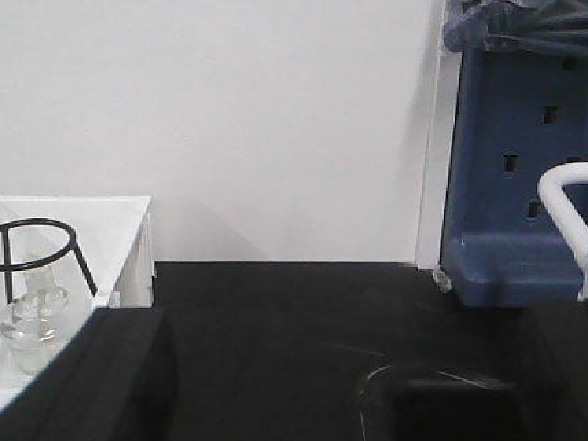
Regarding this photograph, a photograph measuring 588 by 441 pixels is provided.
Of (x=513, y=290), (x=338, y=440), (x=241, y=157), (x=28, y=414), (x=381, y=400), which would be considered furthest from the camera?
(x=241, y=157)

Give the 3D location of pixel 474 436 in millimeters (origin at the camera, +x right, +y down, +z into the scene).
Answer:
(150, 179, 572)

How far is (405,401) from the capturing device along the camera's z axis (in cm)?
60.4

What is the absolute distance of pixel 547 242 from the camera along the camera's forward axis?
0.74 m

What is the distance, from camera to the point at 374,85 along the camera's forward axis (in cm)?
70.1

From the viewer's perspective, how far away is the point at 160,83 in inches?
27.64

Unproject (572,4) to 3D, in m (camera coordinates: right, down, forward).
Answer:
(0.245, -0.190, 0.575)

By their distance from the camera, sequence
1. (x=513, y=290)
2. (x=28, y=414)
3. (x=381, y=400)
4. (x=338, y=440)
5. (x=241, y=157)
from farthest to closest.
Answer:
(x=241, y=157) → (x=513, y=290) → (x=381, y=400) → (x=338, y=440) → (x=28, y=414)

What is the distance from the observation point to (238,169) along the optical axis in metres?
0.75

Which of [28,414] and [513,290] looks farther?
[513,290]

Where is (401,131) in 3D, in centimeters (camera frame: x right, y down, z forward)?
(11.6, -9.6, 72.5)

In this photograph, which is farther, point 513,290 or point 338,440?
point 513,290

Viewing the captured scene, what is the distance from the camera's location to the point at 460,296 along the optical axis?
0.70 metres

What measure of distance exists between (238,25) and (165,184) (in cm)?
19.6

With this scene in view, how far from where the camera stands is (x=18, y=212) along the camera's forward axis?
2.266 ft

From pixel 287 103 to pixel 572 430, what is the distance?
0.64 meters

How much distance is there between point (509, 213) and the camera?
740 mm

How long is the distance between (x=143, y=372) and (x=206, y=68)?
24.45 inches

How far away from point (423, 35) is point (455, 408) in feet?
1.18

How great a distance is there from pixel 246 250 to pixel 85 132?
0.22 m

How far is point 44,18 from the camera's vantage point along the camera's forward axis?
0.67 meters

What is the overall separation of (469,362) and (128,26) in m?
0.46

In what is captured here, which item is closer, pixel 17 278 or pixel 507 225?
pixel 17 278
